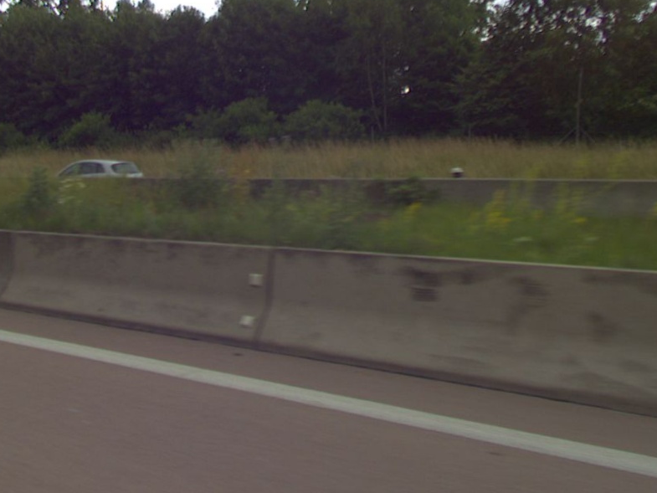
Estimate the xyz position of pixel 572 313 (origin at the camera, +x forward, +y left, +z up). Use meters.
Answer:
(5.84, -1.54, -0.40)

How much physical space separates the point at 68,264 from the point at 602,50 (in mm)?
39825

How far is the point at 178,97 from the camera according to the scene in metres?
54.1

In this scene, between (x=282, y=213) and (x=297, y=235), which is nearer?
(x=297, y=235)

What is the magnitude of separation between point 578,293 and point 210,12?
161ft

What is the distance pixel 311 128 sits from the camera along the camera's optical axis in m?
40.5

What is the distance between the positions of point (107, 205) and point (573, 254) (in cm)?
560

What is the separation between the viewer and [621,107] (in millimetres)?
40002

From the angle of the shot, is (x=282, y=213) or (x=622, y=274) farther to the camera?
(x=282, y=213)

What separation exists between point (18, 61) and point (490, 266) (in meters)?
60.4

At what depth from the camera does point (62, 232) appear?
8.74 meters

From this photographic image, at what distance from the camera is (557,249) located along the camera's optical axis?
6.63 metres

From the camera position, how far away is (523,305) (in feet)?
19.6

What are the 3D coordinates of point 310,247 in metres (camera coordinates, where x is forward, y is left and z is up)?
(7.11, 0.17, 0.00)

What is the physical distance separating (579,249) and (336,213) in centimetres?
252

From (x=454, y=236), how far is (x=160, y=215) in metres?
3.00

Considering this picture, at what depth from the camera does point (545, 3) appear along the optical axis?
40.8 meters

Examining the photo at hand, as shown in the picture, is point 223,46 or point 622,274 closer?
point 622,274

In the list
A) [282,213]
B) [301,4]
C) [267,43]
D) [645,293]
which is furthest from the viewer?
[301,4]

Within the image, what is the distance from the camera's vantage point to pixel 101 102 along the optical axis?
56594mm

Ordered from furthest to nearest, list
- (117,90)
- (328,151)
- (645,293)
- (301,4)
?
(117,90)
(301,4)
(328,151)
(645,293)

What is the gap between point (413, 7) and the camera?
47.8m

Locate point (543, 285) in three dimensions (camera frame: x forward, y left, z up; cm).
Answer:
(590, -139, -24)
